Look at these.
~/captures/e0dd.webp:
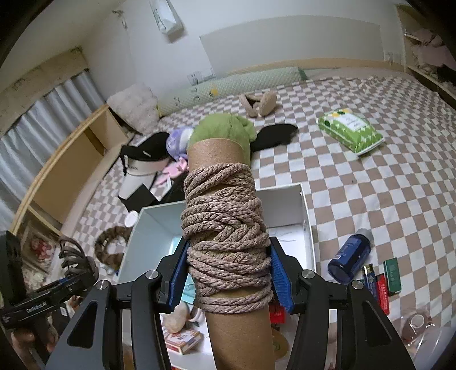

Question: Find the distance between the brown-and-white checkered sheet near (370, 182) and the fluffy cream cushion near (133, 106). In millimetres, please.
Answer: 1139 millimetres

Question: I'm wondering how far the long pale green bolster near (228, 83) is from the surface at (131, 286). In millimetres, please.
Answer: 1056 millimetres

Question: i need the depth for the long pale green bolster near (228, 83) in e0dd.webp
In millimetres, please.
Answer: 862 millimetres

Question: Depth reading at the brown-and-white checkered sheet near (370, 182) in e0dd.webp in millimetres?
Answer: 315 millimetres

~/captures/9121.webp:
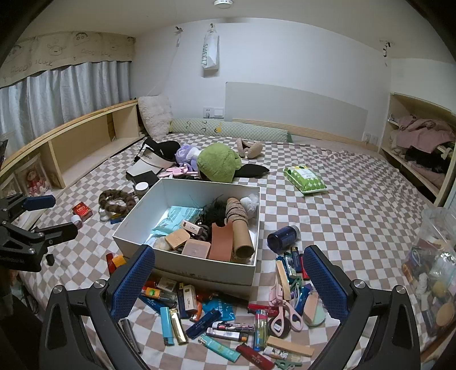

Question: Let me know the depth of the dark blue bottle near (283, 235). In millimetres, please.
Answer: 442 millimetres

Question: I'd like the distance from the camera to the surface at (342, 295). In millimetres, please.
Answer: 62 millimetres

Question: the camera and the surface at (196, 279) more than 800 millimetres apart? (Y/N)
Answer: N

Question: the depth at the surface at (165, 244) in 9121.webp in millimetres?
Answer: 394 millimetres

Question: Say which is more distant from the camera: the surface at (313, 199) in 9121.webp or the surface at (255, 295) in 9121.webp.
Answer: The surface at (313, 199) in 9121.webp

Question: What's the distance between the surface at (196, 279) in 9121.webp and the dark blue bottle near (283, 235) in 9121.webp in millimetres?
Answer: 250 millimetres

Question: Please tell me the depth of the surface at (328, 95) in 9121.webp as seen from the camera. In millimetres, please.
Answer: 1035 millimetres

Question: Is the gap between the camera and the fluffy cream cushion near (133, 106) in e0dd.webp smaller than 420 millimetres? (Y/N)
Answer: N

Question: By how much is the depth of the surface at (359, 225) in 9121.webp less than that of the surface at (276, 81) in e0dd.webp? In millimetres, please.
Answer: 263 millimetres

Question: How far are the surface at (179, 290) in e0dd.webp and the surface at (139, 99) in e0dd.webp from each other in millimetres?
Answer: 1129 millimetres

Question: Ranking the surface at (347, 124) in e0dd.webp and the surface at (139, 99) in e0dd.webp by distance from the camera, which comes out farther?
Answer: The surface at (139, 99) in e0dd.webp

